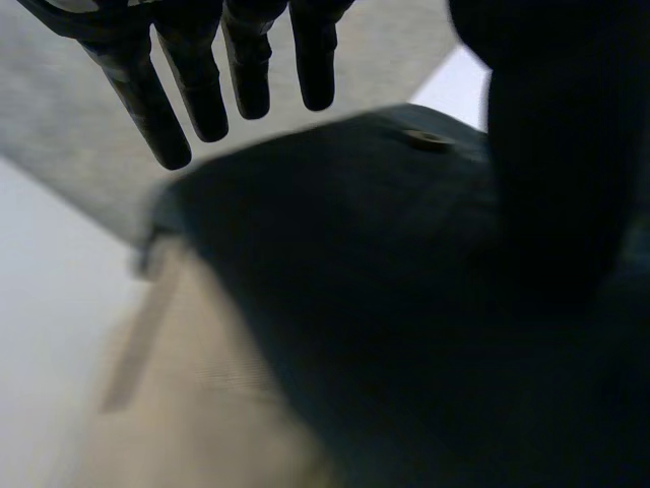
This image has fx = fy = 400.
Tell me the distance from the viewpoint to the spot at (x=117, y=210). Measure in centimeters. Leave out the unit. 50.3
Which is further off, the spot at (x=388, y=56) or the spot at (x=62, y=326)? spot at (x=388, y=56)
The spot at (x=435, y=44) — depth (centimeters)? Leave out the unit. 56.3
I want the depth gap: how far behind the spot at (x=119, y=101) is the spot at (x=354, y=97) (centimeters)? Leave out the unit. 7.8
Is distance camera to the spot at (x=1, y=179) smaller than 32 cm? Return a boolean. false
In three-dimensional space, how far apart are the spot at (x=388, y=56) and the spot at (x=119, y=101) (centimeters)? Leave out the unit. 35.3
